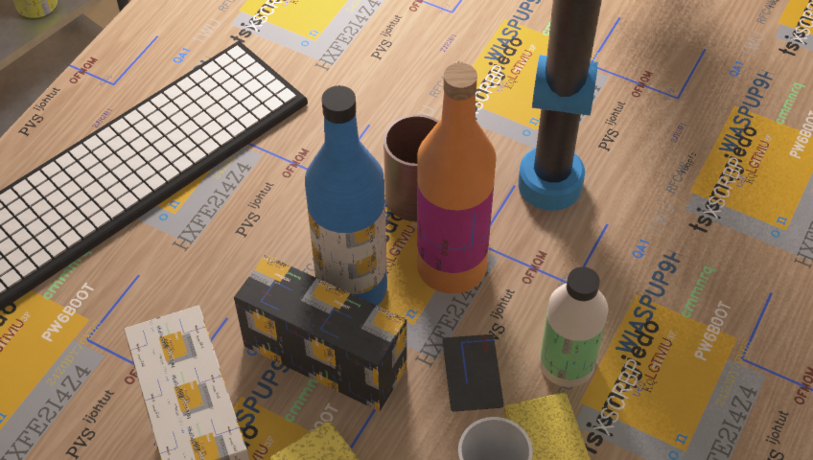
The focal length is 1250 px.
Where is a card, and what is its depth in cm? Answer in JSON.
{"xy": [473, 373], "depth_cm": 128.2}
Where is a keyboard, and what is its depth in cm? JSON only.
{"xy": [135, 164], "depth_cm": 142.3}
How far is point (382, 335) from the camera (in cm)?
119.9
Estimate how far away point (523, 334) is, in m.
1.310
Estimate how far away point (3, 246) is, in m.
1.357
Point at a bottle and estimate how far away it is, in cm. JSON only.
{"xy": [347, 204], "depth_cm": 117.0}
